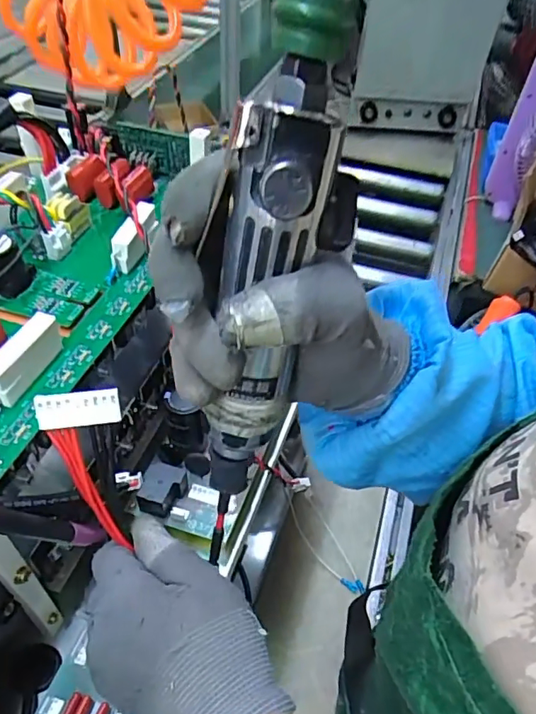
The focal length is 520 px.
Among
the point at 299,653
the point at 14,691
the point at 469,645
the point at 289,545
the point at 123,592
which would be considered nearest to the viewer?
the point at 469,645

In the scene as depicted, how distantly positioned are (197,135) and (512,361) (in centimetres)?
24.6

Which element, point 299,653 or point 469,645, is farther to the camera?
point 299,653

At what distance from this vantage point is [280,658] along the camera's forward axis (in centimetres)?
53.5

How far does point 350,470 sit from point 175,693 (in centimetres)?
15.5

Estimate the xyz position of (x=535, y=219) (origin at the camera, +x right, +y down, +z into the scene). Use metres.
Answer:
(0.513, -0.238, 1.089)

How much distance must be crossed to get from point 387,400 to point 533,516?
95 millimetres

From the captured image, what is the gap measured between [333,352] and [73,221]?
0.210 metres

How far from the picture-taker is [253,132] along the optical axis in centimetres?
20.2

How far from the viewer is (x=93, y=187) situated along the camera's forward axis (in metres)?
0.390

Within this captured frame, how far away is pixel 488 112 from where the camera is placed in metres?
1.815

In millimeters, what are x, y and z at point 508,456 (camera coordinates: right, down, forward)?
(117, 52, 251)

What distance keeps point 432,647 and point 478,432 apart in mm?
136

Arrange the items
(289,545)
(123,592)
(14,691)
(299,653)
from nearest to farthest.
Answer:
(123,592), (14,691), (299,653), (289,545)

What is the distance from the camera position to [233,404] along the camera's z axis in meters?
0.242

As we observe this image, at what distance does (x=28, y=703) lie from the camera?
28.0 centimetres

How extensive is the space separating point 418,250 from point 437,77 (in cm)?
53.6

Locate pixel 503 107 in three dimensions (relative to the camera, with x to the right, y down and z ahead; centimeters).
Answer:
(71.4, -70.4, 179.9)

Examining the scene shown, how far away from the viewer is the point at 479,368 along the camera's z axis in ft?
0.994

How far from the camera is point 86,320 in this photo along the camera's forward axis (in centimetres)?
30.4

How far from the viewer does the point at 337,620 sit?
581 mm

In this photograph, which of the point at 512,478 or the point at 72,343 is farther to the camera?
the point at 72,343

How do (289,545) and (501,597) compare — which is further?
(289,545)
